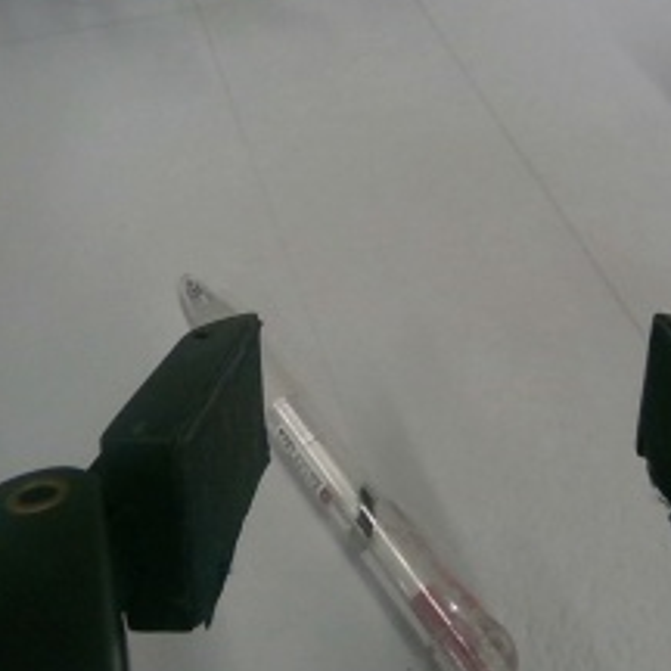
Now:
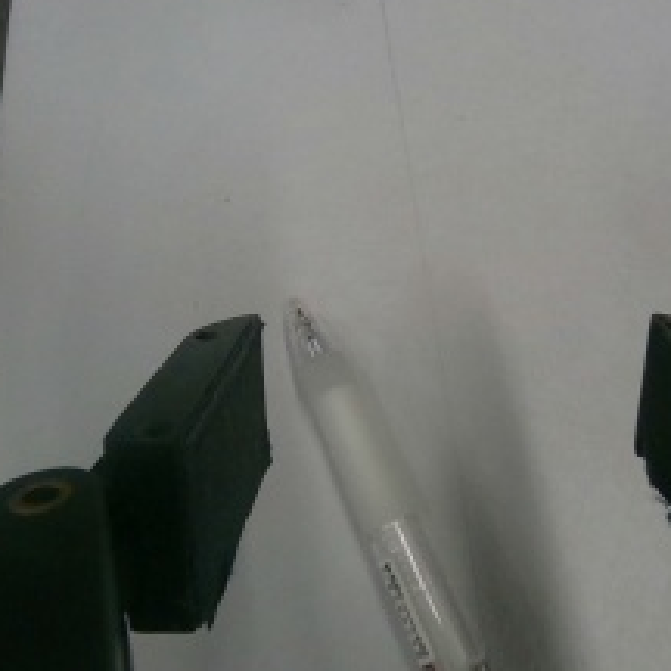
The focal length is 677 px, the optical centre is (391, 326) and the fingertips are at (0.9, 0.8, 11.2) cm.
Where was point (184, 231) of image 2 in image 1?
[93, 255]
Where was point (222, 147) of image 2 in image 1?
[116, 195]
